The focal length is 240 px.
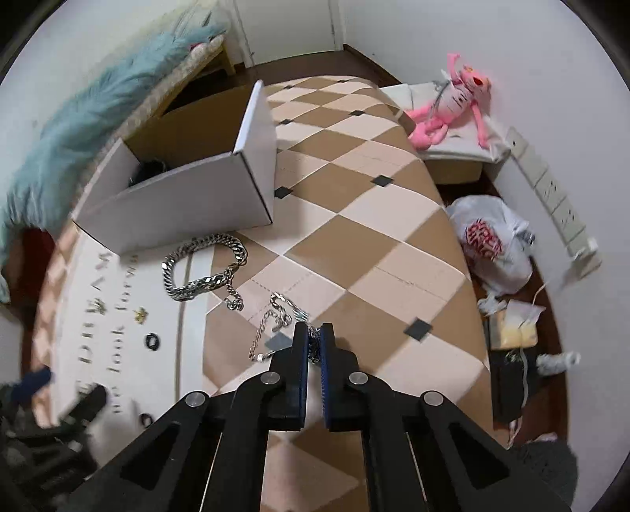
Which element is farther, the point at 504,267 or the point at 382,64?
the point at 382,64

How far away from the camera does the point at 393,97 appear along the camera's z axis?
66.8 centimetres

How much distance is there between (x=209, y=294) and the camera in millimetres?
162

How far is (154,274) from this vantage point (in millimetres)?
177

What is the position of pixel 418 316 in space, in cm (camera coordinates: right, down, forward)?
(6.3, 2.9, 13.5)

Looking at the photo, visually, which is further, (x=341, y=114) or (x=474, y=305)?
(x=341, y=114)

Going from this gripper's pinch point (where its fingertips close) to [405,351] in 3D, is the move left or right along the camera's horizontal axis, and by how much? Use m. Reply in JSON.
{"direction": "right", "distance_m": 0.052}

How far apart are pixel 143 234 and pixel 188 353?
0.360 ft

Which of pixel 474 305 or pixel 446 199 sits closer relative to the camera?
pixel 474 305

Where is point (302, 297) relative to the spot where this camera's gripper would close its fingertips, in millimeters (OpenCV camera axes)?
(-8, -18, 22)

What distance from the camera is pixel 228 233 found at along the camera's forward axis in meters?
0.183

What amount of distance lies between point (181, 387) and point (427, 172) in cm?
26.0

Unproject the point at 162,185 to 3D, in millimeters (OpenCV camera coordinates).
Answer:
(-96, -52, 127)

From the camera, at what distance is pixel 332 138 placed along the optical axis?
21.8 cm

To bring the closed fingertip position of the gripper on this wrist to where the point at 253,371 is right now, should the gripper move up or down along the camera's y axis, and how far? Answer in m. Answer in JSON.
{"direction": "down", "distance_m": 0.026}

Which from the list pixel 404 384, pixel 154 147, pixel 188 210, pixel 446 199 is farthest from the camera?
pixel 446 199

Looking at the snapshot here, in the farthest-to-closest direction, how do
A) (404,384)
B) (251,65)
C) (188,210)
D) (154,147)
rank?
(251,65)
(154,147)
(188,210)
(404,384)

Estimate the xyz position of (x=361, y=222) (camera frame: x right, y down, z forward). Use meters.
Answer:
(0.034, -0.032, 0.169)

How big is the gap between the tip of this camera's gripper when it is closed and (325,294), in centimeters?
3.0

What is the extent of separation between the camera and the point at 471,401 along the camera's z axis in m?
0.106

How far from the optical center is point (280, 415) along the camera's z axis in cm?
6.1

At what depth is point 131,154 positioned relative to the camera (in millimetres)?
202

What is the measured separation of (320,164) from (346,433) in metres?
0.205

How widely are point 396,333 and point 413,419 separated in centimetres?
7.9

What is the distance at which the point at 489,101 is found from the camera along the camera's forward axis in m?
0.458

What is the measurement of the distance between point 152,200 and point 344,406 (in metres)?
0.166

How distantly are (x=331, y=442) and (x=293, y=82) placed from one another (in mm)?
447
